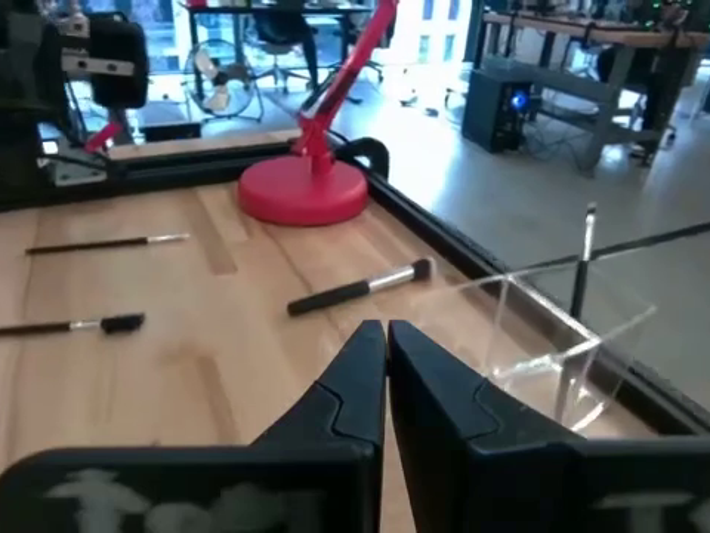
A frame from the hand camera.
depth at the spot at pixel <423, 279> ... 42.3 cm.
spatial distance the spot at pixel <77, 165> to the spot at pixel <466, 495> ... 59.3 cm.
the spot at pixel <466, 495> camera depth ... 6.1 cm.
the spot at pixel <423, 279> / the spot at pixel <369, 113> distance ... 388.8 cm.
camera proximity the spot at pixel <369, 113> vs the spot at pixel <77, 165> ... The spot at pixel <77, 165>.
